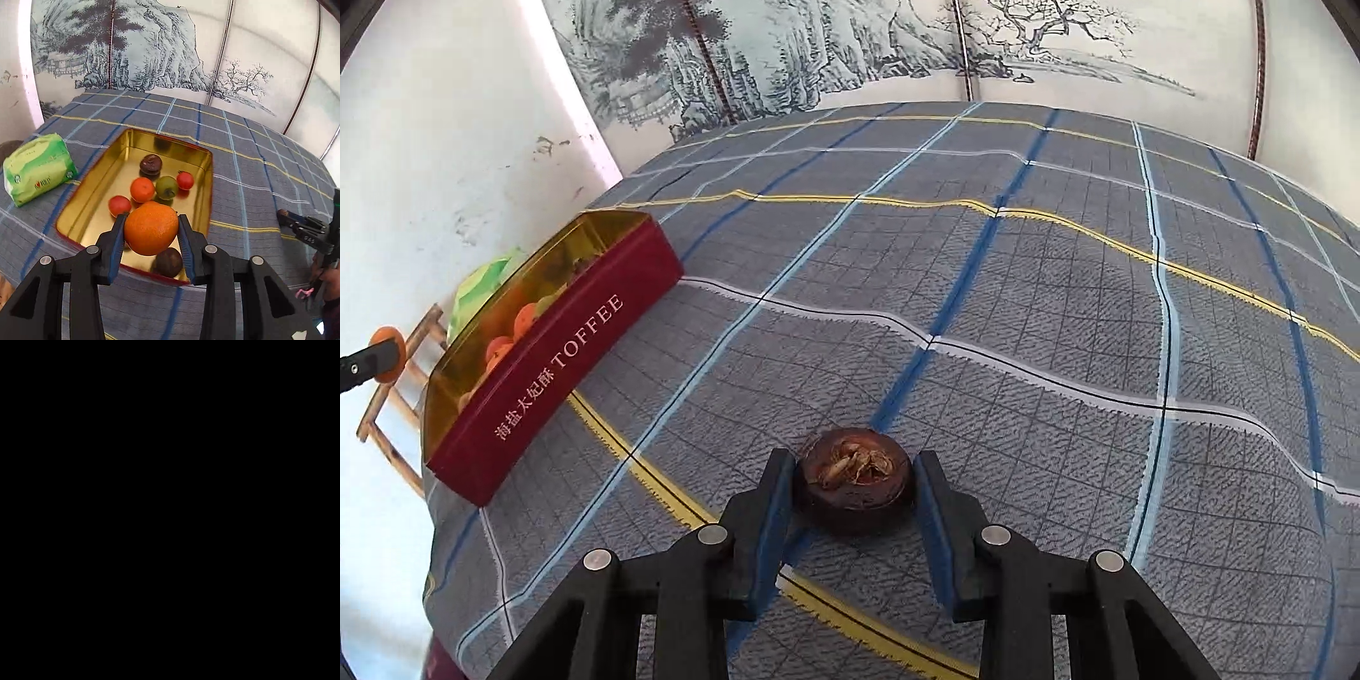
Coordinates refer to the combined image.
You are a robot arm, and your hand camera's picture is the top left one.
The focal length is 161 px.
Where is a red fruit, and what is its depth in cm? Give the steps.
Pixel: (119, 204)
Opposite edges: (108, 208), (130, 203)
Size in pixels = sqrt((130 - 108)**2 + (208 - 203)**2) = 23 px
True size ~ 3.2 cm
Depth = focal length * true size / size in pixels = 161 * 3.2 / 23 = 22.4 cm
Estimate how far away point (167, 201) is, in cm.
26.2
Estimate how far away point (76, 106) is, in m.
0.482
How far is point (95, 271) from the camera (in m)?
0.062
